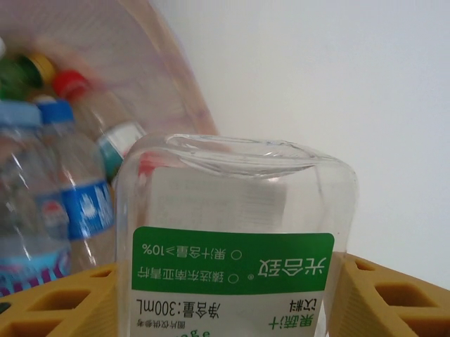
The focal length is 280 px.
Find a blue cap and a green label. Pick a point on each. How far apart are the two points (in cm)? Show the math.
Blue cap: at (16, 114), depth ≈ 18.5 cm
Green label: at (174, 260), depth ≈ 7.0 cm
Gap across the image ≈ 14.0 cm
Depth gap = 18.5 − 7.0 = 11.5 cm
Distance = √(gap across the image² + depth gap²) = √(14.0² + 11.5²) = 18.1 cm
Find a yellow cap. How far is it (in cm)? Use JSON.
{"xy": [44, 66], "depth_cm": 27.4}
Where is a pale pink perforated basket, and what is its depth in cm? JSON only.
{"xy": [117, 41], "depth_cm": 26.0}
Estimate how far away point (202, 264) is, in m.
0.07
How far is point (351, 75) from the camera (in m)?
0.43
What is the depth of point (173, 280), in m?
0.07
